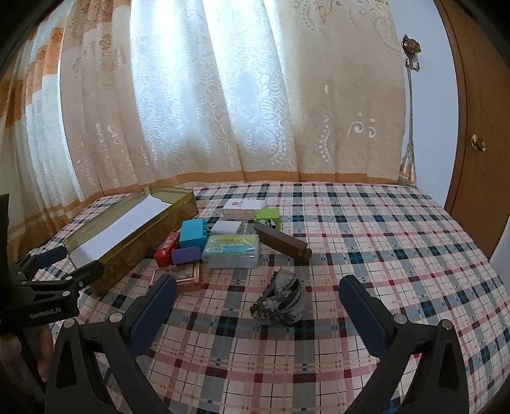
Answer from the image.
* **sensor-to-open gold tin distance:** 276 millimeters
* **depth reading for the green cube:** 319 millimeters
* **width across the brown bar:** 29 millimeters
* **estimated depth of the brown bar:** 277 millimeters
